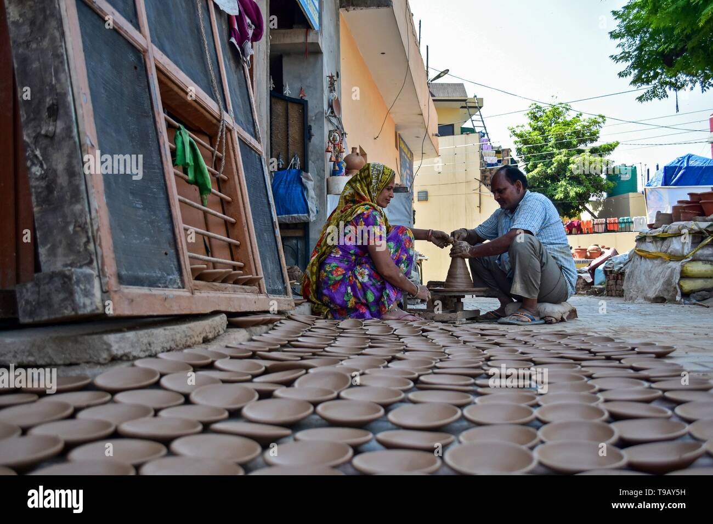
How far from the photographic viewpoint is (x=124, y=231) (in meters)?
1.66

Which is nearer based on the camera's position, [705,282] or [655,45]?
[705,282]

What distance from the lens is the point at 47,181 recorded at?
1452 mm

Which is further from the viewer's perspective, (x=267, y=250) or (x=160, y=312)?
(x=267, y=250)

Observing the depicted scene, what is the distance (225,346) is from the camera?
2.02m

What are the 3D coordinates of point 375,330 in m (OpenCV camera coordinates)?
(0.10, 0.36, 2.68)

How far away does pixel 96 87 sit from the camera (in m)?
1.64

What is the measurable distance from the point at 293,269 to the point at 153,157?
2.65 metres

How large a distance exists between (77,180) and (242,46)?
7.43ft

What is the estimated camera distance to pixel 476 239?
4520 millimetres

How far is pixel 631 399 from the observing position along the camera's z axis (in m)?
1.42

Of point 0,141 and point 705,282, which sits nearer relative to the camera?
point 0,141

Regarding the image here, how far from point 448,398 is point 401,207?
5.57 meters

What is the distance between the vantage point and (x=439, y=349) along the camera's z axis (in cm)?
222

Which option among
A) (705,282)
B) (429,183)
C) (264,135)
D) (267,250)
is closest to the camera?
(267,250)

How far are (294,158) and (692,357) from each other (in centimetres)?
375

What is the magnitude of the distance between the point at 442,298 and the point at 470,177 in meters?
16.0

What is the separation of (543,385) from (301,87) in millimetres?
4426

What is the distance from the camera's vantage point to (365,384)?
1.53 meters

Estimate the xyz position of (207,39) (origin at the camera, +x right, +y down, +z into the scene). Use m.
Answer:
(-0.81, -1.21, 2.78)

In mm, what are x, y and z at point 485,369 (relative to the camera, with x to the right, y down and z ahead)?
(456, 379, 1807)

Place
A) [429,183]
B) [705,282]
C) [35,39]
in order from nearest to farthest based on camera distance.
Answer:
[35,39] < [705,282] < [429,183]

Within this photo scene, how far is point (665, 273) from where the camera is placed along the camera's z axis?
653cm
